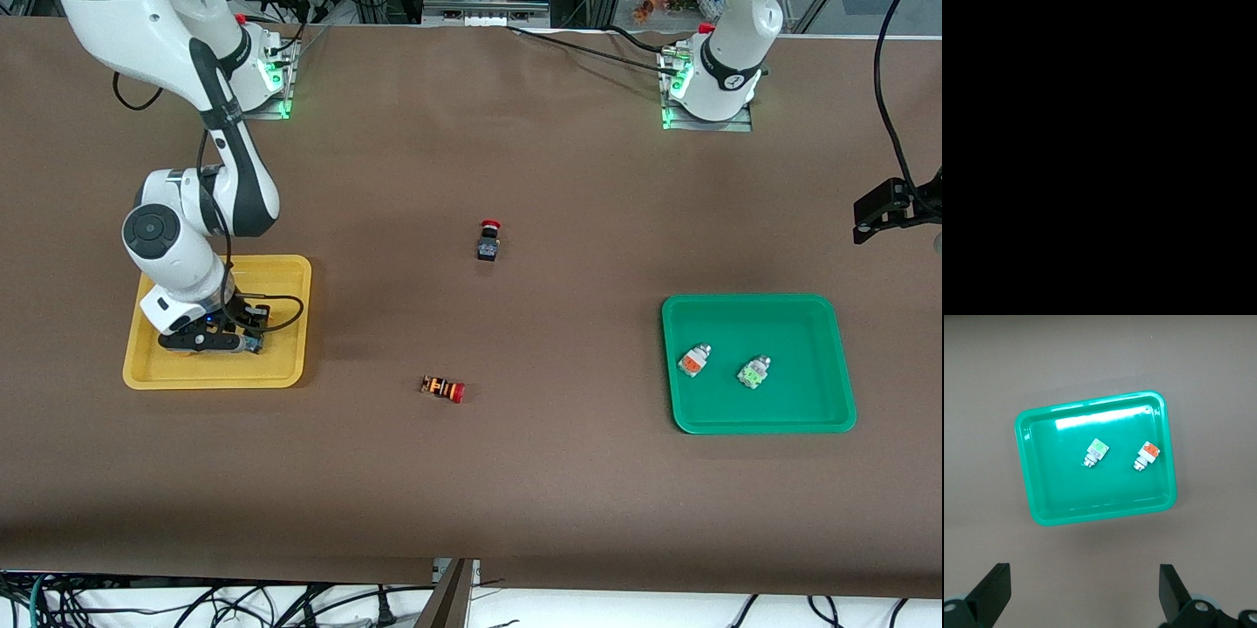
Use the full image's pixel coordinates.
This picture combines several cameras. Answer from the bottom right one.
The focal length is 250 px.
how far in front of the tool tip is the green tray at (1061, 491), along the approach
It's 44 centimeters.
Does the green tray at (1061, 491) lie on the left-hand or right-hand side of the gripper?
Left, as far as I can tell.
